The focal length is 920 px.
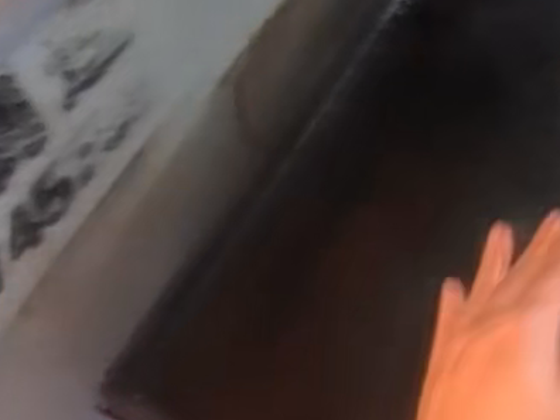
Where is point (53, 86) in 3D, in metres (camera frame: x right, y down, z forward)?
(-0.098, -0.052, 0.414)

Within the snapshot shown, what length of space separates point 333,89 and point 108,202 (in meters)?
0.157

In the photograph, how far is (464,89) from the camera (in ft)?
2.024

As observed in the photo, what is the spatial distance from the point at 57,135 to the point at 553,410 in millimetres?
249

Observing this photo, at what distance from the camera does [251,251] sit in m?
0.544

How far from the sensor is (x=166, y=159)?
0.543 m

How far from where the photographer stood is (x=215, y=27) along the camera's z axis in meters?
0.530

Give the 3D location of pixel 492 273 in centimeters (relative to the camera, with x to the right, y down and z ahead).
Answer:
(10.0, 3.0, 42.7)

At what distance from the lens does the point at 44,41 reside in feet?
1.293

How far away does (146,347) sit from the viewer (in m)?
0.492

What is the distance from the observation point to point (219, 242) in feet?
1.751

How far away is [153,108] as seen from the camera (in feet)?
1.660

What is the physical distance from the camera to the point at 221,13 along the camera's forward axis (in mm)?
528

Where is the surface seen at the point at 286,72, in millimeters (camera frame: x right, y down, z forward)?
(5, -81, 567)
